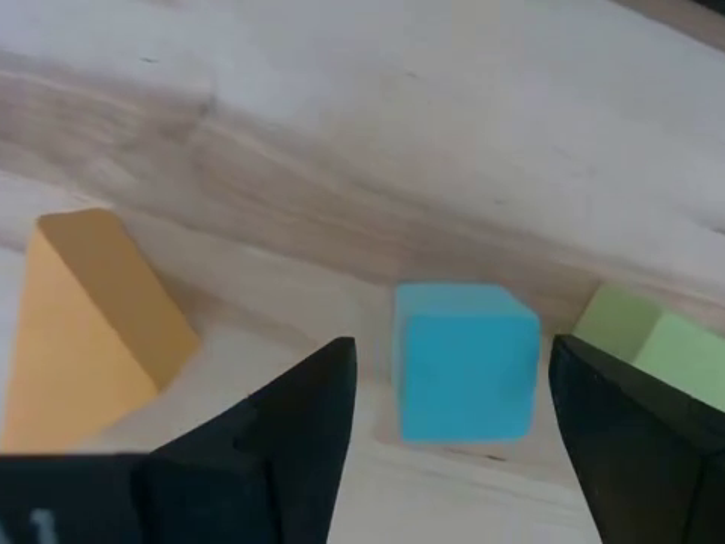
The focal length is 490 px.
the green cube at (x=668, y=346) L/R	right
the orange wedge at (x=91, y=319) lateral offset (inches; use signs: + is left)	+2.9
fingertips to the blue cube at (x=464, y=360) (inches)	0.4
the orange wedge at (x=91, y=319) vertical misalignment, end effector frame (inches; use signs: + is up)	+0.5
